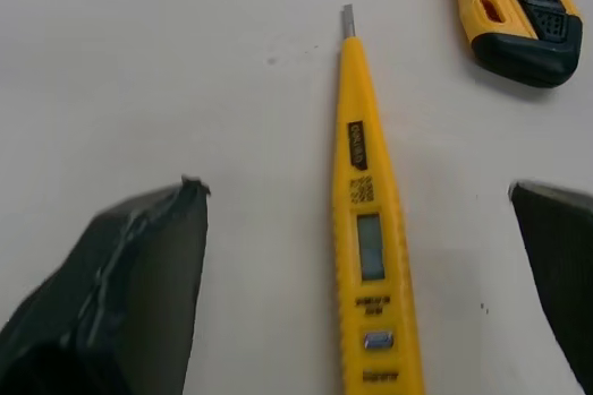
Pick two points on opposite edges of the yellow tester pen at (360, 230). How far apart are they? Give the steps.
Real span ~ 1.7 cm
Endpoints: (335, 233), (403, 227)
Span in pixels = sqrt((403 - 335)**2 + (233 - 227)**2) = 68 px
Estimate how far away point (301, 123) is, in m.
0.132
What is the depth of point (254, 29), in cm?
14.5
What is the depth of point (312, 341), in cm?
10.8
